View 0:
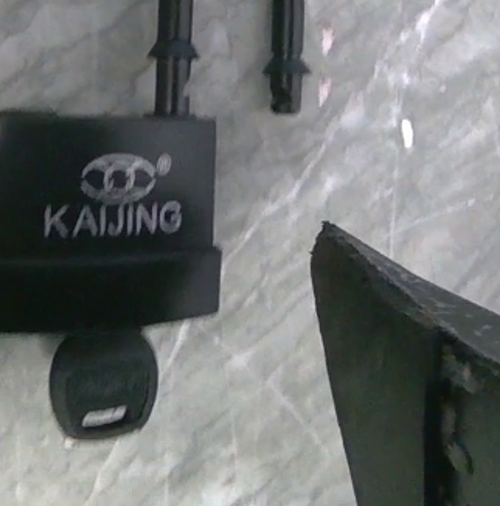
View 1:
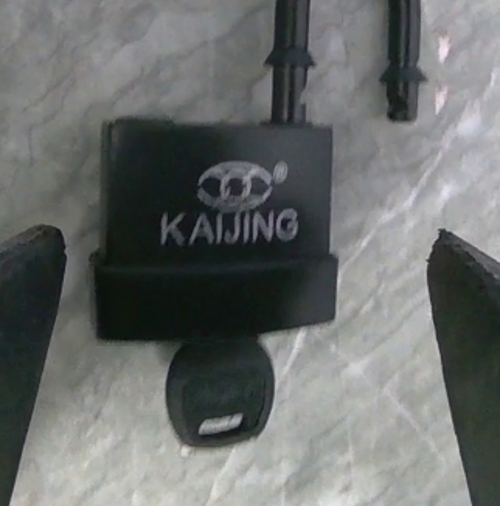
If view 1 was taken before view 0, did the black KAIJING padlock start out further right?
yes
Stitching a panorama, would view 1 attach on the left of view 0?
yes
